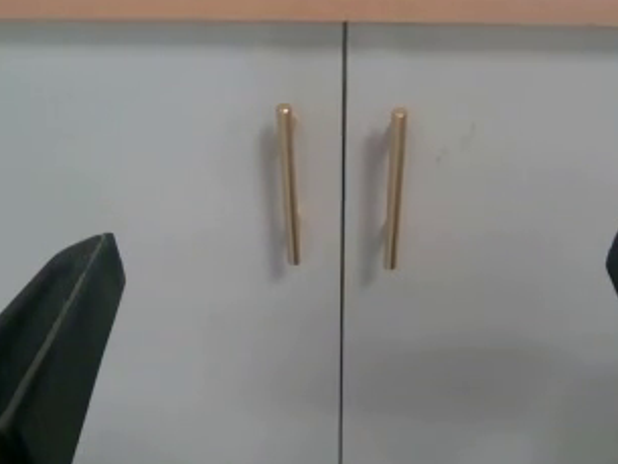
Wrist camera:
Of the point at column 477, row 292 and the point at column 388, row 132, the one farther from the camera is the point at column 477, row 292.
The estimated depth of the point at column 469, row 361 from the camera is 0.614 meters.
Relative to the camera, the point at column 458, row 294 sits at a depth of 0.557 meters.
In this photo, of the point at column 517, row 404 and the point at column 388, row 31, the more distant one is the point at column 517, row 404.
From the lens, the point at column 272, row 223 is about 0.522 meters away.
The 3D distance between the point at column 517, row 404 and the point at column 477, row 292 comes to 0.172 meters.
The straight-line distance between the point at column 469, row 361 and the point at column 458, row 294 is 0.092 meters.
